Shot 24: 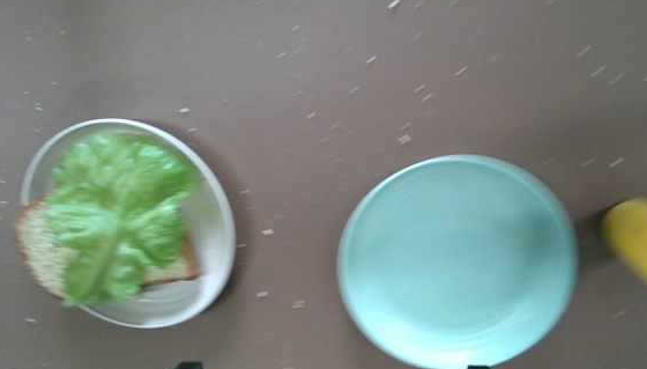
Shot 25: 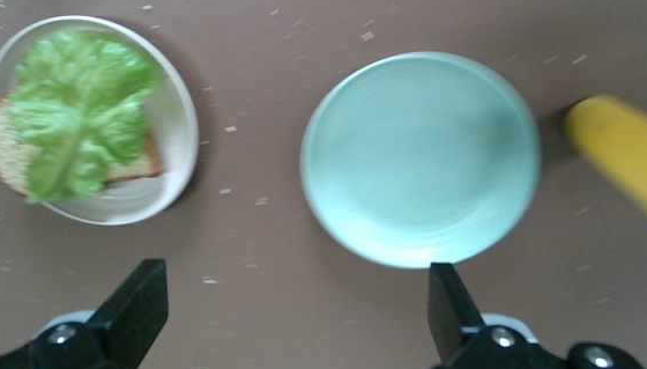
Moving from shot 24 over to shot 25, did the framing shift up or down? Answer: down
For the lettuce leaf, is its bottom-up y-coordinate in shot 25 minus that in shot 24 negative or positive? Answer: positive
